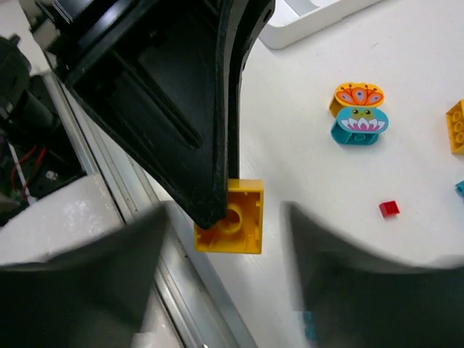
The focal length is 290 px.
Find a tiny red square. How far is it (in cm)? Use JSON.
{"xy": [388, 208], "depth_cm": 32.9}
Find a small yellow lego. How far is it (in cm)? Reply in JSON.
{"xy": [237, 233], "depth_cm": 13.5}
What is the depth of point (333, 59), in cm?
43.1
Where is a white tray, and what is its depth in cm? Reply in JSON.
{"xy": [320, 14], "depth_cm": 42.1}
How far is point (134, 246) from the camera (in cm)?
8.9
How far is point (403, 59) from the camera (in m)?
0.427
